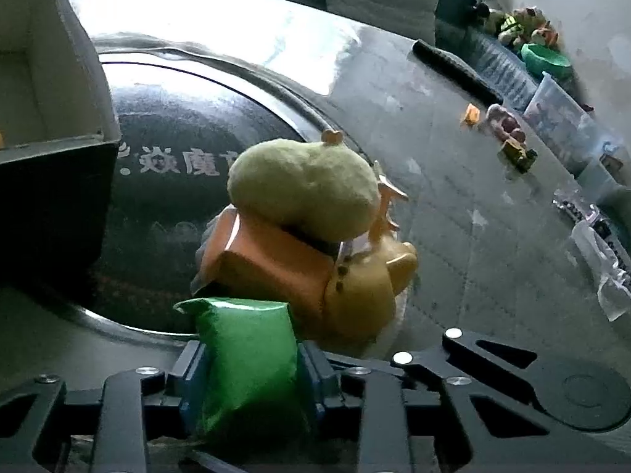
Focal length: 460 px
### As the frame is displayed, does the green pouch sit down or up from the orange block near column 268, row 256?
down

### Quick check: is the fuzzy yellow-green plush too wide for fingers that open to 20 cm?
no

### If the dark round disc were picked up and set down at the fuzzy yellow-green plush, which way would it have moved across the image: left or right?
right

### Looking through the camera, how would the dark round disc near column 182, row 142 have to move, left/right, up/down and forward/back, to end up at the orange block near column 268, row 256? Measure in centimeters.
right 5.2 cm, then down 6.9 cm, then back 7.1 cm

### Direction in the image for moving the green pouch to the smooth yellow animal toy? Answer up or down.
up

